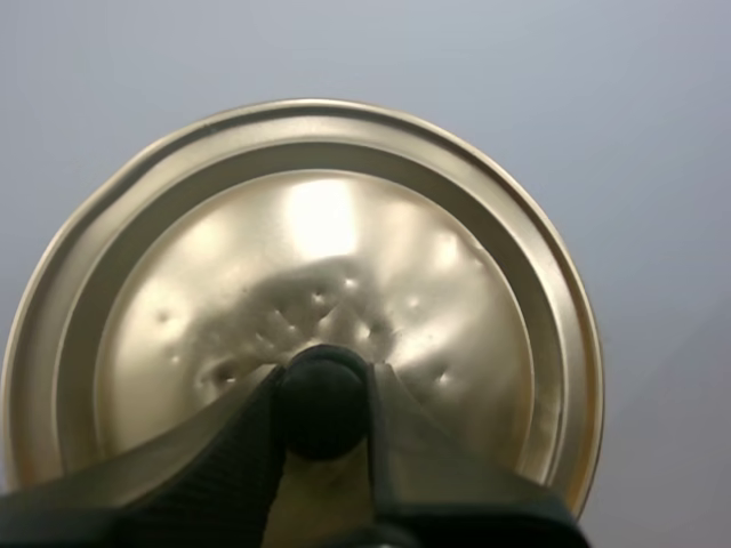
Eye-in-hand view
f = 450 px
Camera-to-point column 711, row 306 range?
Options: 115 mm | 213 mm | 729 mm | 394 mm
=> 394 mm
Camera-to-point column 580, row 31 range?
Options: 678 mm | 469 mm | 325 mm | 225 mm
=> 325 mm
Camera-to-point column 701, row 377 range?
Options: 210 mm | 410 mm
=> 410 mm
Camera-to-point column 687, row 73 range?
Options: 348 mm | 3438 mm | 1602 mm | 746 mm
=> 348 mm
